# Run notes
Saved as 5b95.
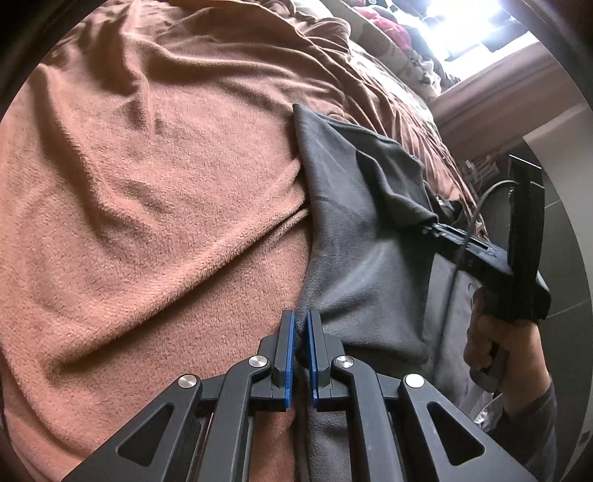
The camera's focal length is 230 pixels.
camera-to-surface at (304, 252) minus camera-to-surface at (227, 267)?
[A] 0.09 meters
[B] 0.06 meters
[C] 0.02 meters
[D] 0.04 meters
D
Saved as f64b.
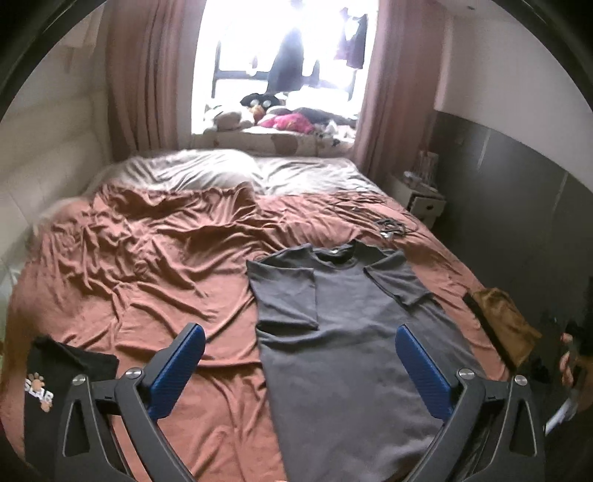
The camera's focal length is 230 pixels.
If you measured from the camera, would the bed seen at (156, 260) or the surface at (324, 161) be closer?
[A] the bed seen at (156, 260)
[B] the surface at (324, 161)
A
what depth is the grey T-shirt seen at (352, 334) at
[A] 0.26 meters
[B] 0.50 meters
B
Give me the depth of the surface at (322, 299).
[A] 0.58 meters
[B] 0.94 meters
A
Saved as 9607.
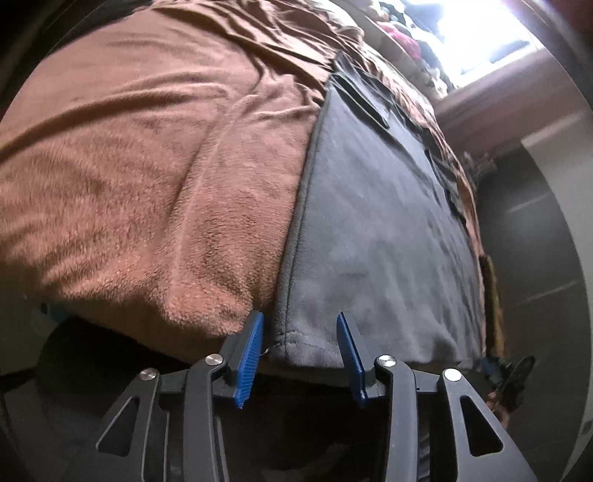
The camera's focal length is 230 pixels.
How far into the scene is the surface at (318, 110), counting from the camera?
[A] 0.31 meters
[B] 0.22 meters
B
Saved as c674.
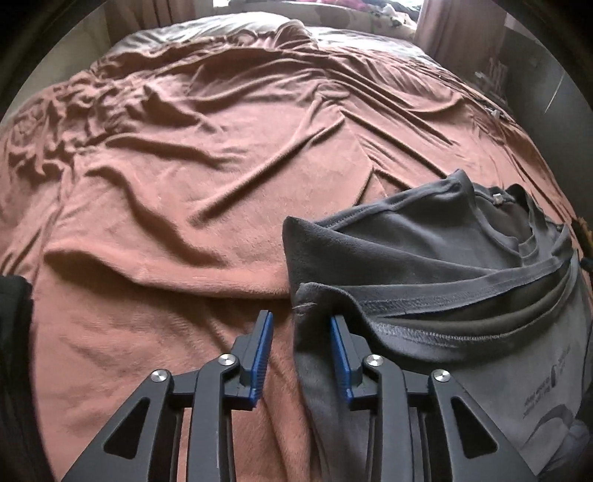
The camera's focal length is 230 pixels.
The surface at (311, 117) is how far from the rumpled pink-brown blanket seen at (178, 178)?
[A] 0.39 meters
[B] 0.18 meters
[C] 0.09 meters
B
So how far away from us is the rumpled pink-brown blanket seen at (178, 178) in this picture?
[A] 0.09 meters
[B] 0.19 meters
B
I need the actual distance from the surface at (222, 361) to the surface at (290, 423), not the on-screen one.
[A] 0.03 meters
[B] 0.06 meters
B
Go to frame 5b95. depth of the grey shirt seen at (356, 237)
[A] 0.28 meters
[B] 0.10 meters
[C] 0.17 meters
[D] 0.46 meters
C
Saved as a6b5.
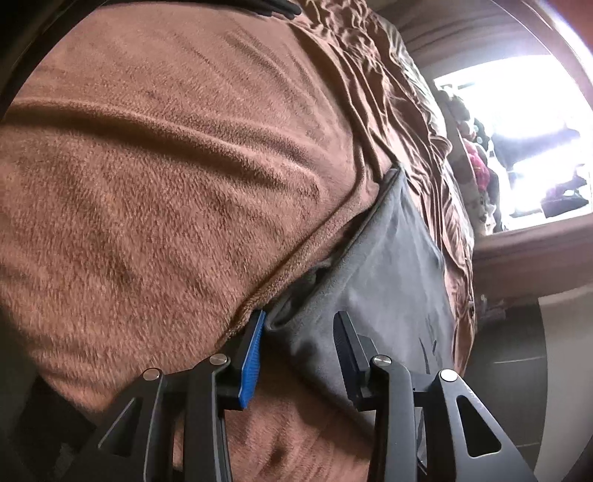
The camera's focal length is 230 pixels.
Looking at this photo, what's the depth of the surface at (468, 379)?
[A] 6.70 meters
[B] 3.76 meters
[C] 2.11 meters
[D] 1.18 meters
D
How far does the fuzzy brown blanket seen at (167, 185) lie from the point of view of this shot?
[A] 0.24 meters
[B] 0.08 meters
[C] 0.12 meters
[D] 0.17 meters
B
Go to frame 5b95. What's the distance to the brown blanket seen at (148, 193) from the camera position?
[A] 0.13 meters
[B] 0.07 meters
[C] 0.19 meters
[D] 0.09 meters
D
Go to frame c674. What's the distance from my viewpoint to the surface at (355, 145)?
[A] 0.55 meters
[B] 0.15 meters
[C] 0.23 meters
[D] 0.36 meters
C
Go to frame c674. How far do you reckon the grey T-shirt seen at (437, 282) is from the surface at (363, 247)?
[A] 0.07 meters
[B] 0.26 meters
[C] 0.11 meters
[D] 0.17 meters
A
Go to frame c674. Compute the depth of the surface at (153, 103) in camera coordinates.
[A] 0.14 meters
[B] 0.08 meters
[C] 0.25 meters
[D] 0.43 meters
C
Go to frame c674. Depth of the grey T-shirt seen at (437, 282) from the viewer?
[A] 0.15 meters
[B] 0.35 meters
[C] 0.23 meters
A
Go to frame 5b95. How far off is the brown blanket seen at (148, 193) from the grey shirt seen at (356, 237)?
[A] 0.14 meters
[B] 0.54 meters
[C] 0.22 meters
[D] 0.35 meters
A
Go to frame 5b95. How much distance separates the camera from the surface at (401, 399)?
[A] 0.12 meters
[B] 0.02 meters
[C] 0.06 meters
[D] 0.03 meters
C
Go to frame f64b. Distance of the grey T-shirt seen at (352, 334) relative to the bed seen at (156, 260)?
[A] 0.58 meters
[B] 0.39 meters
A
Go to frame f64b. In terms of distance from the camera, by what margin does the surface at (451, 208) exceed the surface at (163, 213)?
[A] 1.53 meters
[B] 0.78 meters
B
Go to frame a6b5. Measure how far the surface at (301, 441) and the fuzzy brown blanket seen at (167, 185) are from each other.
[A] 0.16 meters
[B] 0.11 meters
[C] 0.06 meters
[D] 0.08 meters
A
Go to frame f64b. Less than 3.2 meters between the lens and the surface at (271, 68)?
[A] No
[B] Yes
B
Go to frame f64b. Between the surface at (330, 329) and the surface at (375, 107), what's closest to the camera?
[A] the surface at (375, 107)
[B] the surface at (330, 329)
B
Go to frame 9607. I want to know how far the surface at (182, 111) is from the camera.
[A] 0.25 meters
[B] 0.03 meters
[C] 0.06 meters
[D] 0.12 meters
D
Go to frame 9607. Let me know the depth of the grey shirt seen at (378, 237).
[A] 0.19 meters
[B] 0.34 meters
A
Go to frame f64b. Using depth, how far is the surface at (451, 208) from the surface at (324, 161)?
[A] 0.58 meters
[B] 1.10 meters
B
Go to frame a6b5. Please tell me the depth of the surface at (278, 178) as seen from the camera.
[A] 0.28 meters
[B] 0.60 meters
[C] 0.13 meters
C
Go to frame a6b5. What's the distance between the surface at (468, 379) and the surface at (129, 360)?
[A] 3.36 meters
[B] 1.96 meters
B
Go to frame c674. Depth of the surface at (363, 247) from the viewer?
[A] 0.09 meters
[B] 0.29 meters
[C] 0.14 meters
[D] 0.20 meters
C
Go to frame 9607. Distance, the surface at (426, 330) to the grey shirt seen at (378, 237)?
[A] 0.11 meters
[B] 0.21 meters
A
